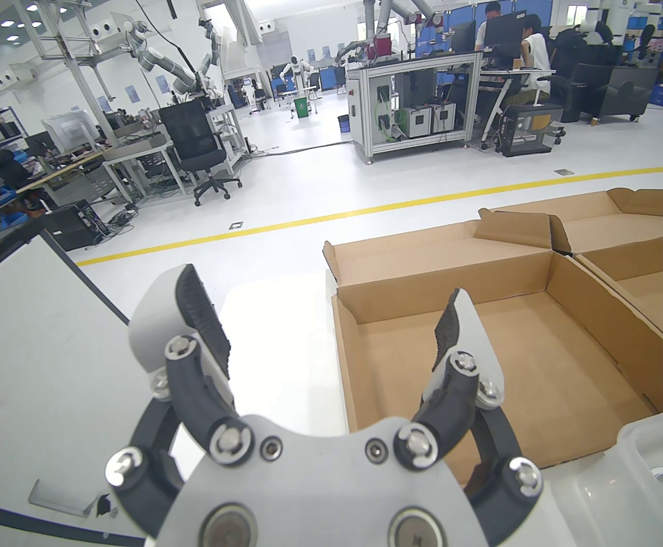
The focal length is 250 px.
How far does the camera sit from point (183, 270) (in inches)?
3.76

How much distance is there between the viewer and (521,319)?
0.326 metres

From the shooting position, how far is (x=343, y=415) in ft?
0.962

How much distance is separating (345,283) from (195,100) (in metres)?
3.267

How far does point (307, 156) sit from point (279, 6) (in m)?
4.123

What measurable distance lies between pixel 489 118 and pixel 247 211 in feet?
9.051

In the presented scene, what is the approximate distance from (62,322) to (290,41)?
6999 mm

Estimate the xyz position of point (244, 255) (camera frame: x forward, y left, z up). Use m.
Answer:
(1.905, 0.593, 0.163)

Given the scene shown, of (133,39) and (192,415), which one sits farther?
(133,39)

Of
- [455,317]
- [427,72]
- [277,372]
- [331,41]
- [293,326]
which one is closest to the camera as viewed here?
[455,317]

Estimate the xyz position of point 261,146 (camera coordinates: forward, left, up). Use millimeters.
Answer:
(4153, 1019, 2215)

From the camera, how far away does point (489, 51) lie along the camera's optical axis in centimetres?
224.1

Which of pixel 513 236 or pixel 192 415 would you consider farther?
pixel 513 236

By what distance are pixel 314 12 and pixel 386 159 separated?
4461mm

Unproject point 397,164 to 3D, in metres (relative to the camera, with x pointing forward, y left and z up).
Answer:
(2.724, -0.835, 1.248)

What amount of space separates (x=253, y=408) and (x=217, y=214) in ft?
8.492

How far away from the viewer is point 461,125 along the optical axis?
2.850 m

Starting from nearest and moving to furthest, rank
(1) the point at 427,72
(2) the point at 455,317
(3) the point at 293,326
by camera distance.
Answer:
(2) the point at 455,317 < (3) the point at 293,326 < (1) the point at 427,72

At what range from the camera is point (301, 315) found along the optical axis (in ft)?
1.382

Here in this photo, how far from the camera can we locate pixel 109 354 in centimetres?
46.9

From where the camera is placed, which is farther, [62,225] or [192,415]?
[62,225]

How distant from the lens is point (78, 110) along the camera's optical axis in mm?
2786

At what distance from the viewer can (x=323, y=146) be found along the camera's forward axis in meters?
3.677
